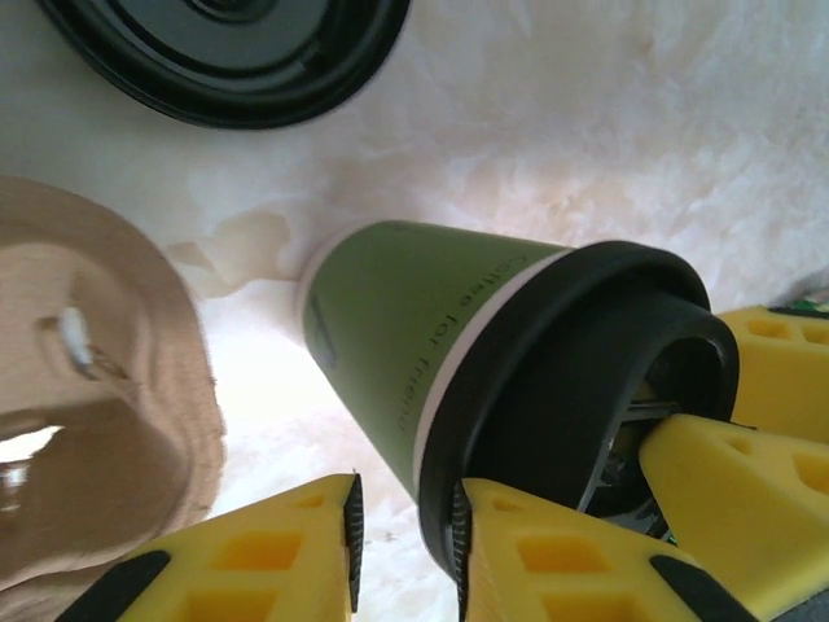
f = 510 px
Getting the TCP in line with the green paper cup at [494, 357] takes 1.5 cm right and 2.3 cm up.
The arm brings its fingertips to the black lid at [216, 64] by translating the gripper 5.0 cm left, 7.3 cm up and 7.5 cm forward.
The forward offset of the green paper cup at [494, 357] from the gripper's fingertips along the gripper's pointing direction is 1.3 cm.
